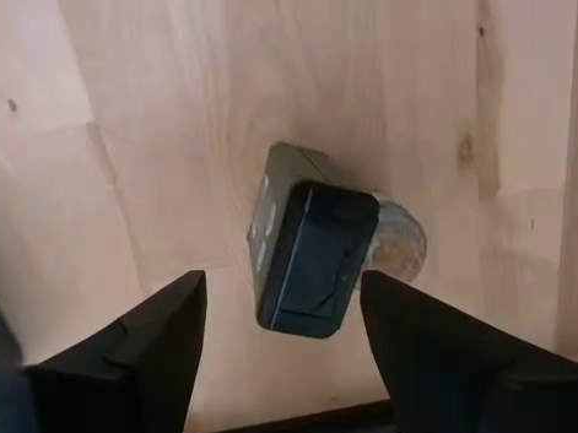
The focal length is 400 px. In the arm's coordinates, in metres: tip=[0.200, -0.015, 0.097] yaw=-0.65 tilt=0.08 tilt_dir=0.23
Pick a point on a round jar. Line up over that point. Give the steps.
Round jar: pixel (399, 241)
Going straight down, the gripper lands at: (273, 262)
Gap right in the picture ≈ 0.053 m
Gap up in the picture ≈ -0.002 m
Picture right, in the arm's axes = (cos(yaw), sin(yaw)) = (cos(-0.65), sin(-0.65)) = (0.796, -0.605)
Picture up, in the arm's axes = (-sin(yaw), cos(yaw)) = (0.605, 0.796)
Move = gap right * picture right + gap up * picture up = 0.053 * (0.796, -0.605) + (-0.002) * (0.605, 0.796) = (0.041, -0.034) m
New position = tip + move = (0.200, -0.015) + (0.041, -0.034) = (0.241, -0.049) m
Distance to move = sqrt(0.041^2 + (-0.034)^2) = 0.053 m
Lined up already (within 0.02 m)? 0.053 >= 0.02, so no
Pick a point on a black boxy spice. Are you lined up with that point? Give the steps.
Black boxy spice: pixel (311, 255)
Going straight down, the gripper lands at: (273, 262)
Gap right in the picture ≈ 0.012 m
Gap up in the picture ≈ 0.003 m
Picture right, in the arm's axes = (cos(yaw), sin(yaw)) = (cos(-0.65), sin(-0.65)) = (0.796, -0.605)
Picture up, in the arm's axes = (-sin(yaw), cos(yaw)) = (0.605, 0.796)
Move = gap right * picture right + gap up * picture up = 0.012 * (0.796, -0.605) + 0.003 * (0.605, 0.796) = (0.011, -0.005) m
New position = tip + move = (0.200, -0.015) + (0.011, -0.005) = (0.211, -0.020) m
Distance to move = sqrt(0.011^2 + (-0.005)^2) = 0.012 m
Lined up (within 0.02 m)? 0.012 < 0.02, so yes
